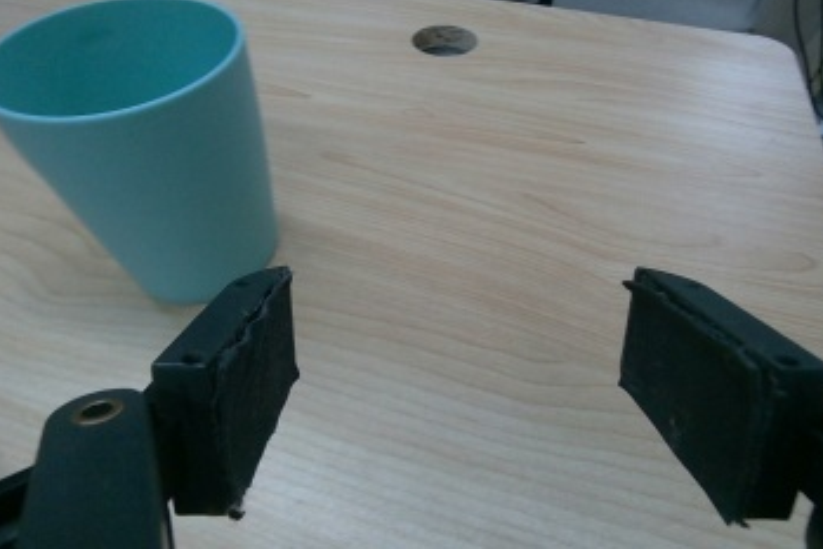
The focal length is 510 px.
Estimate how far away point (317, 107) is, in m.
0.327
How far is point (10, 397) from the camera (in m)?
0.199
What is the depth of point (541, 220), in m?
0.260
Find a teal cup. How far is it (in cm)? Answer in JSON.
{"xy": [114, 88], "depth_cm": 21.0}
